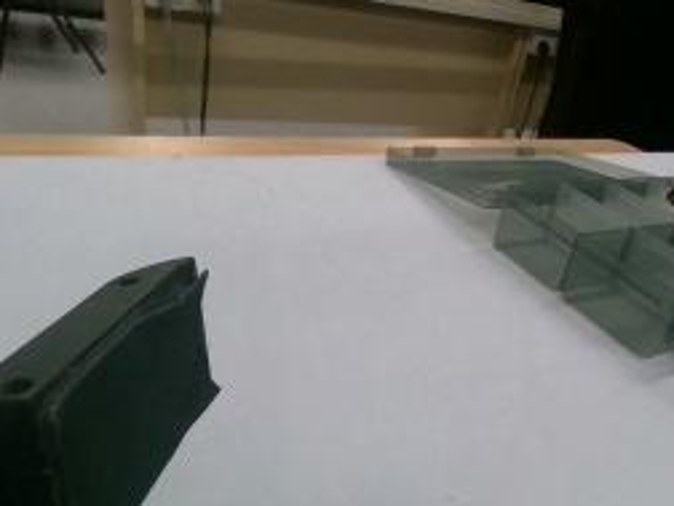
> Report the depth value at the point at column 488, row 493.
19.4 cm
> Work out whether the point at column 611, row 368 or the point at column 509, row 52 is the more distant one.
The point at column 509, row 52
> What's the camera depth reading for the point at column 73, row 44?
301.7 cm
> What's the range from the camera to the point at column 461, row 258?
34.7 cm
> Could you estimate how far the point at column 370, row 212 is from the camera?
38.6 cm
